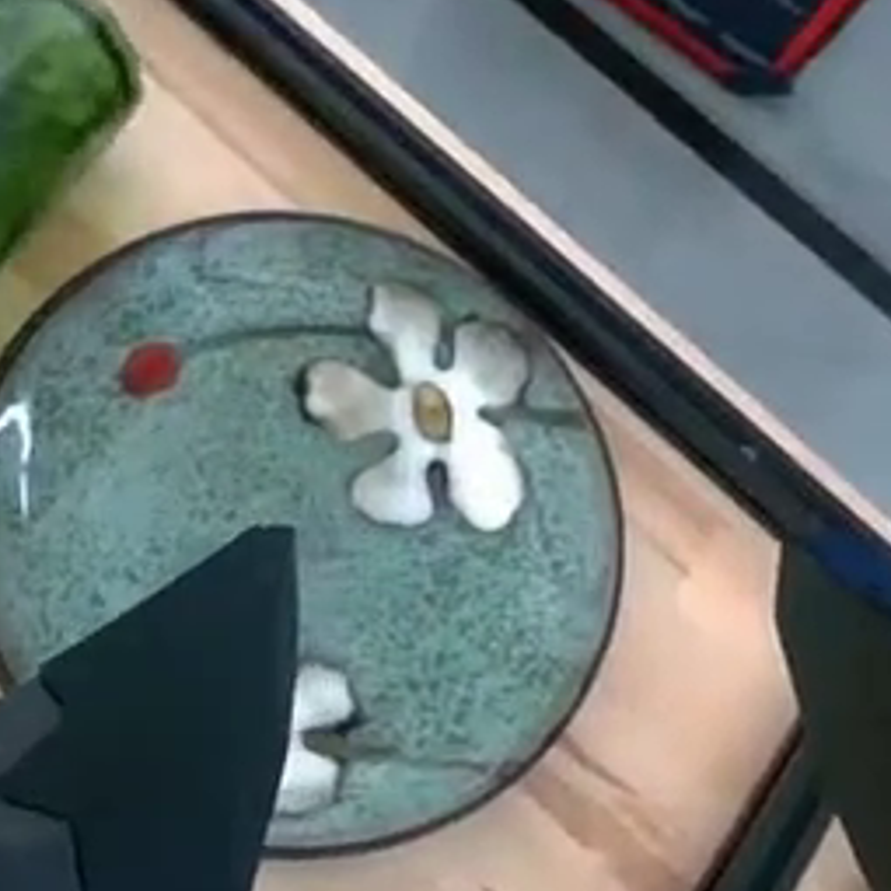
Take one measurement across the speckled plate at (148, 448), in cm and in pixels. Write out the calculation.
Real size ≈ 21.1 cm
Edges: (21, 335), (578, 696)
Apparent size = √((578 − 21)² + (696 − 335)²) = 664 px
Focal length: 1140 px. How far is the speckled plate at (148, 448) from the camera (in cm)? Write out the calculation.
Depth = focal length × real size / apparent size = 1140 × 21.1 / 664 = 36.2 cm
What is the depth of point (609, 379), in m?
0.443
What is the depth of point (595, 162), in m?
1.591
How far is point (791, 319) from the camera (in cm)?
157.5
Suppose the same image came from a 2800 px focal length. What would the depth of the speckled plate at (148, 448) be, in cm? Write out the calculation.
Depth = focal length × real size / apparent size = 2800 × 21.1 / 664 = 89.0 cm
